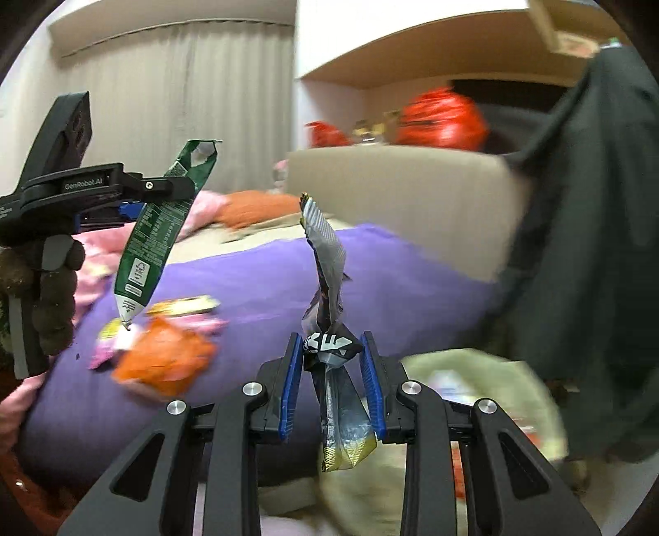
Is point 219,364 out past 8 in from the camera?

Yes

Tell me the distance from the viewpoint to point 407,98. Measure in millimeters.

Maybe 1282 mm.

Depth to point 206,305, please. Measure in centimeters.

Roughly 44.5 cm from the viewpoint.

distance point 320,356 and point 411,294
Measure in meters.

Close to 0.444 m.

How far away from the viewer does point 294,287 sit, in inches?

Close to 21.7 in.

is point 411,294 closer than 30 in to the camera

Yes

